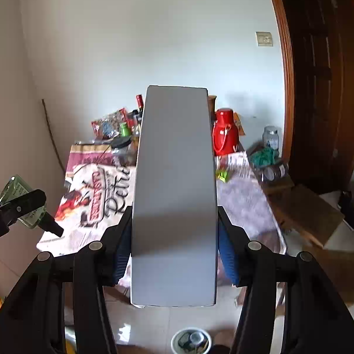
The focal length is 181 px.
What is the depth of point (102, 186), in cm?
70.9
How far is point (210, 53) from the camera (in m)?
0.775
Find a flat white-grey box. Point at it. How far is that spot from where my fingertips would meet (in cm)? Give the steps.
Where the fingertips would meet: pixel (173, 216), depth: about 12.9 cm
Flat white-grey box: pixel (175, 195), depth: about 10.2 cm
Forward = object depth - fingertip depth = 10.2 - 12.9 = -2.7 cm
Right of the fingertips: about 0.1 cm
Down from the fingertips: about -2.0 cm
Total distance = sqrt(forward^2 + right^2 + down^2) = sqrt((-2.7)^2 + 0.1^2 + (-2.0)^2) = 3.4 cm
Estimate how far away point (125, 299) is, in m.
0.829
